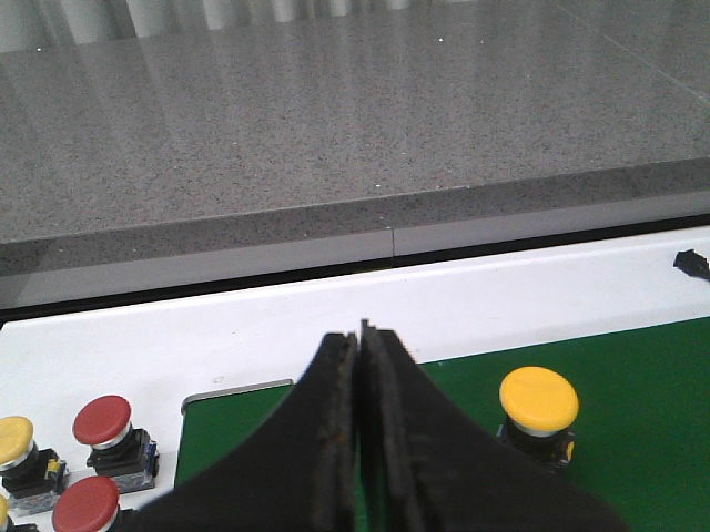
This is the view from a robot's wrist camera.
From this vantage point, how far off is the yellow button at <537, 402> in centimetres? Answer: 27.7 cm
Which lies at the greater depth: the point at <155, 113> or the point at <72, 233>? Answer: the point at <155, 113>
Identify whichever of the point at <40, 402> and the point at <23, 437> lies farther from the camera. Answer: the point at <40, 402>
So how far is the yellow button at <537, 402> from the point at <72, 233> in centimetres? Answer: 43.7 cm
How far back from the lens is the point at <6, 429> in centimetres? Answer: 36.8 cm
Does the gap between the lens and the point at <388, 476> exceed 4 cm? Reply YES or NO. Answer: YES
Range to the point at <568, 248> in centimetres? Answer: 58.3 cm
